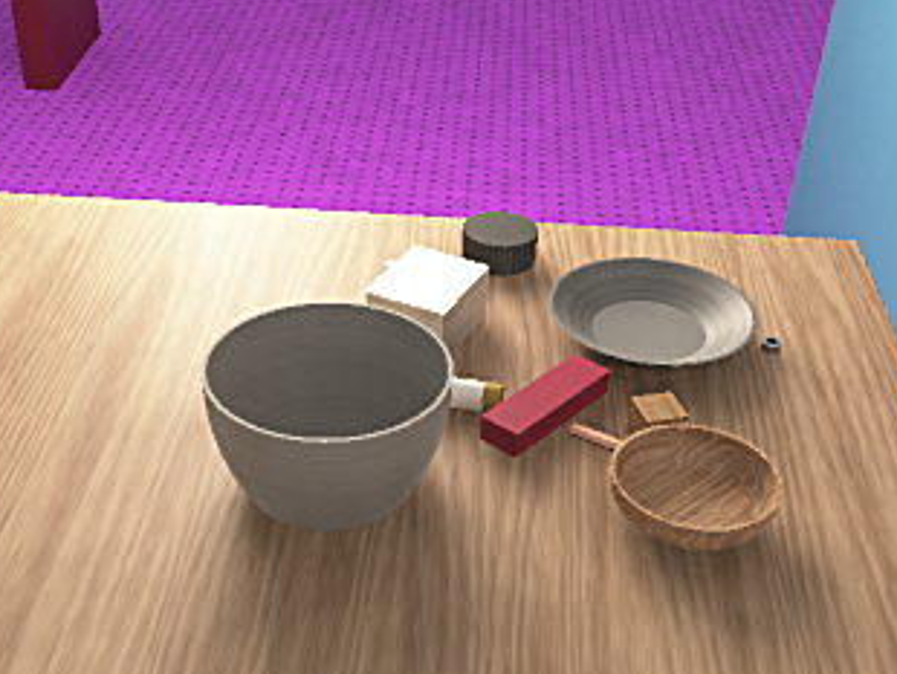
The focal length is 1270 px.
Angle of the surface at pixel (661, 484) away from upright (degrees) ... 89
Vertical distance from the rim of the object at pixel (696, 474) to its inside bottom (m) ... 0.023
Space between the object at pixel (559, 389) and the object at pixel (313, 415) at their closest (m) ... 0.037
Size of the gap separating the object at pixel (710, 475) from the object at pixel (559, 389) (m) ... 0.058
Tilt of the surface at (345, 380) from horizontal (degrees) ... 71
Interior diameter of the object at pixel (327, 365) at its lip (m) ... 0.134
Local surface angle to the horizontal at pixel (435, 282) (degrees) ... 0
